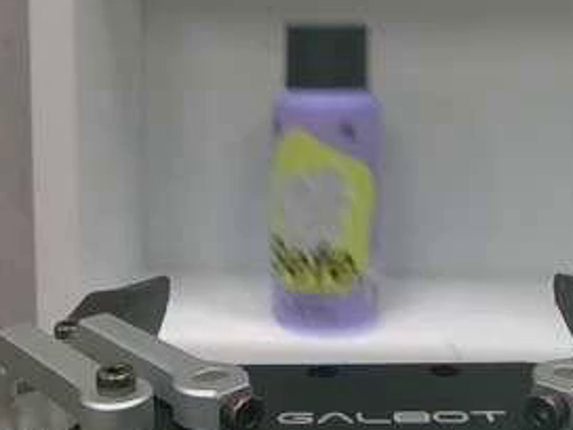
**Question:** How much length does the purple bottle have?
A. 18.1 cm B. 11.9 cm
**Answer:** B.

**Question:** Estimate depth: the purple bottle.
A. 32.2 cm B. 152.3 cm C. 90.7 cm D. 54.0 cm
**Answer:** A.

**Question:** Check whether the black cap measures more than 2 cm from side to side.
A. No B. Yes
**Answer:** B.

